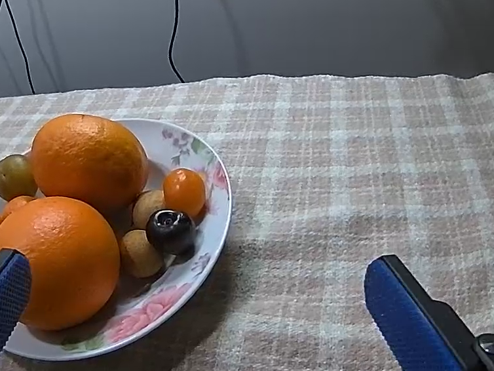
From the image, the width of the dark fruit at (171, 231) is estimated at 2.5 centimetres.
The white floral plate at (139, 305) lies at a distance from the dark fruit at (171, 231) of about 4.1 centimetres.
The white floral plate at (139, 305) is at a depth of 18.6 centimetres.
